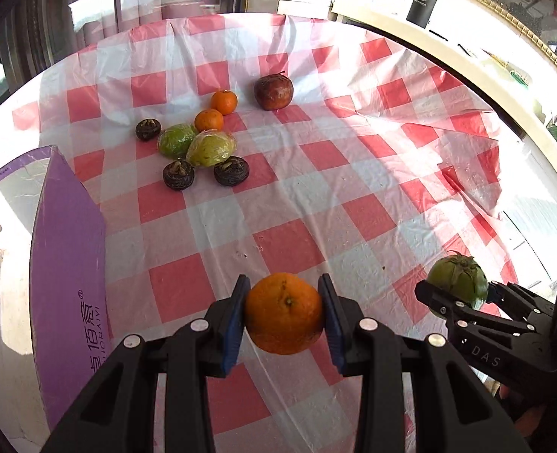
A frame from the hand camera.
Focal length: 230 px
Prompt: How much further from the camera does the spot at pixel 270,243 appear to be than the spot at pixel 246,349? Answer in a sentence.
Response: The spot at pixel 270,243 sits 5.5 cm further back.

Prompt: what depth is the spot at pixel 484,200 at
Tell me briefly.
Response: Around 28.3 cm.

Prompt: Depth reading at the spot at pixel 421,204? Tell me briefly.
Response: About 29.5 cm.

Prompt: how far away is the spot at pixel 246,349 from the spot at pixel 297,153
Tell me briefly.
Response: Just about 24.8 cm.

